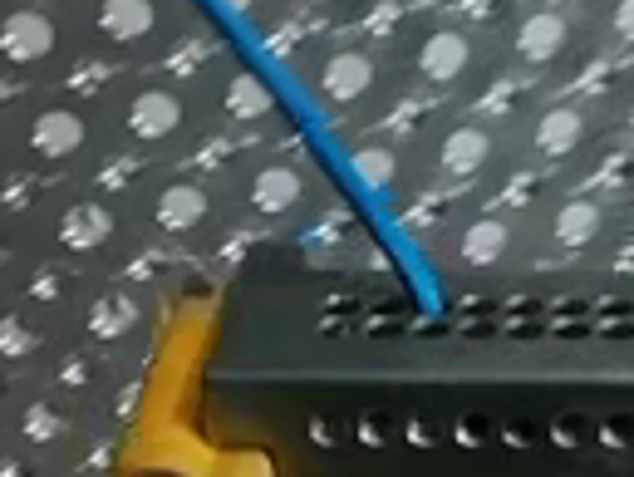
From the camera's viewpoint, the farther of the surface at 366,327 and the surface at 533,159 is the surface at 533,159.
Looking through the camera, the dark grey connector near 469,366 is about 122 millimetres away.
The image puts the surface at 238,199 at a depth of 325 millimetres.
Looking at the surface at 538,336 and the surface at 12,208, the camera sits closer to the surface at 538,336.
